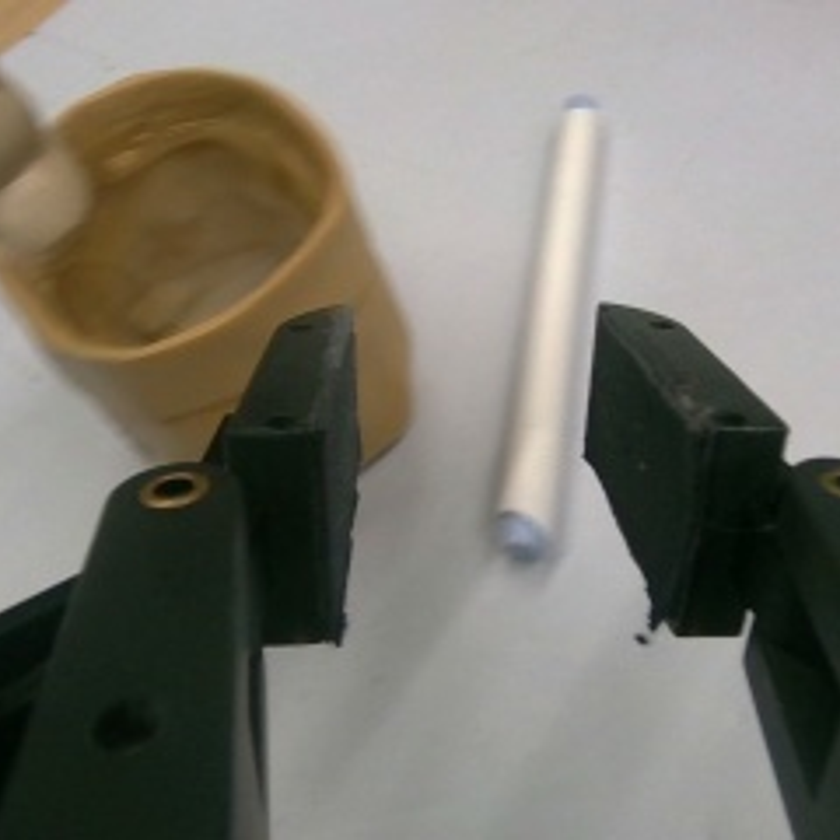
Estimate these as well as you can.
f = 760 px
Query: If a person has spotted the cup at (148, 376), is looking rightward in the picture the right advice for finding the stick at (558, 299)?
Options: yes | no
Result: yes
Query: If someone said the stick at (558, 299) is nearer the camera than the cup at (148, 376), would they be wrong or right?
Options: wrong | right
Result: wrong
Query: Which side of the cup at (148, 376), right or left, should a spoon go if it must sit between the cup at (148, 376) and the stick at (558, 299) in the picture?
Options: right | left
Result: right
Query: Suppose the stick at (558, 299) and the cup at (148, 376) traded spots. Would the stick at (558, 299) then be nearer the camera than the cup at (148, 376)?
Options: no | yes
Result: yes
